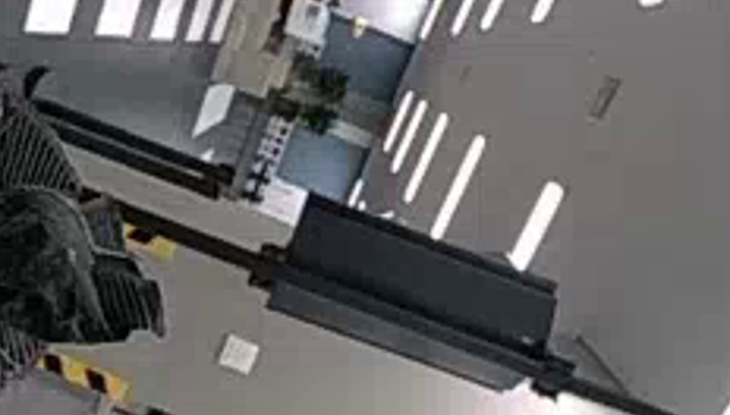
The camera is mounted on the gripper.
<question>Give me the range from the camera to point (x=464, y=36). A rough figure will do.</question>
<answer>~354 inches.</answer>
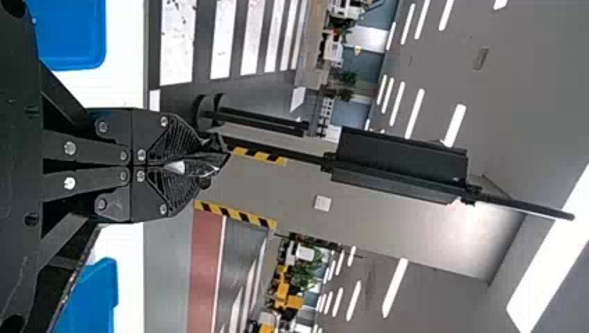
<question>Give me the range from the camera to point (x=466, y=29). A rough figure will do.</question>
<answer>~168 inches.</answer>
